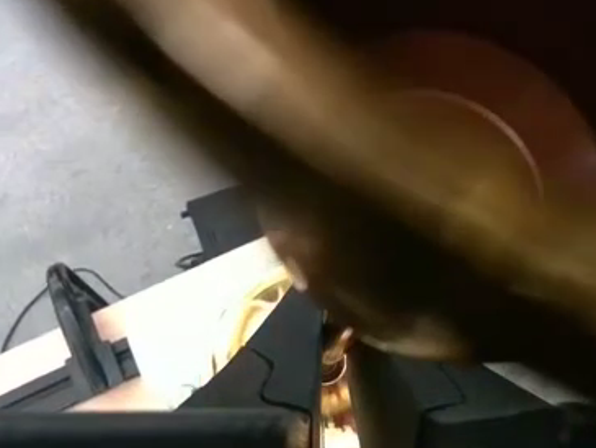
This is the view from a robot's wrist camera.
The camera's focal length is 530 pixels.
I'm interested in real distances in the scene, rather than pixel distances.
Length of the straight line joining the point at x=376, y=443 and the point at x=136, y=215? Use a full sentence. The distance separating the point at x=376, y=443 and the point at x=136, y=215 is roughly 128.5 centimeters.
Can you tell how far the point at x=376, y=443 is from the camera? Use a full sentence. The camera sees the point at x=376, y=443 at a depth of 7.9 centimeters.
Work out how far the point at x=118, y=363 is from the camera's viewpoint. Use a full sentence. The z-distance from the camera to the point at x=118, y=363 is 30.7 centimeters.
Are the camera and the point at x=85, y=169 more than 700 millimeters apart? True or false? True
